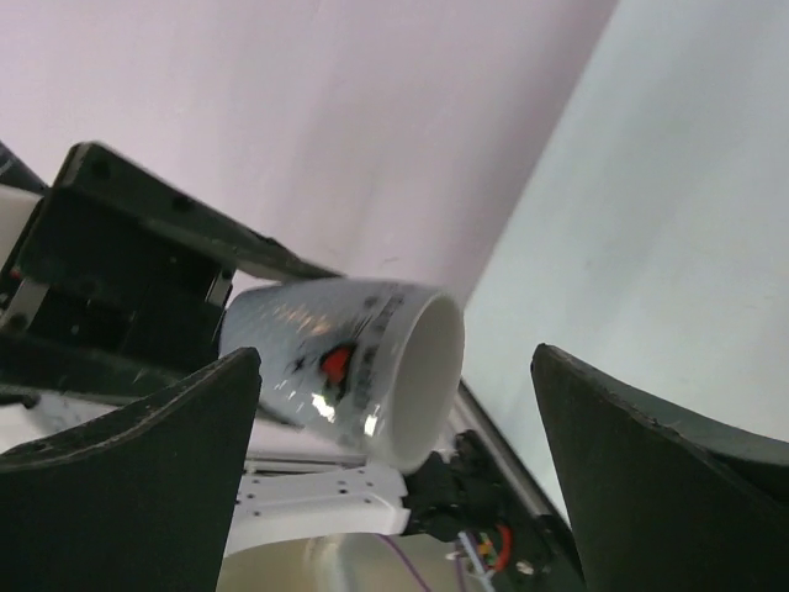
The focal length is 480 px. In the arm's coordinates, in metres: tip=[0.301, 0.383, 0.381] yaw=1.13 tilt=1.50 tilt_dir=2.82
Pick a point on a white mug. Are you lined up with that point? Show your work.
White mug: at (363, 354)
Where the gripper would land if lowered vertically: (396, 353)
Error right in the image ≈ -0.008 m
Error up in the image ≈ 0.002 m
Image right, in the arm's axes = (cos(yaw), sin(yaw)) = (cos(1.13), sin(1.13)) = (0.427, 0.904)
Image up, in the arm's axes = (-sin(yaw), cos(yaw)) = (-0.904, 0.427)
Move = error right × image right + error up × image up = -0.008 × (0.427, 0.904) + 0.002 × (-0.904, 0.427) = (-0.005, -0.006) m
Goal = tip + move = (0.301, 0.383) + (-0.005, -0.006) = (0.296, 0.377) m
Distance to move = √((-0.005)² + (-0.006)²) = 0.008 m
Lined up (within 0.02 m)? 0.008 < 0.02, so yes
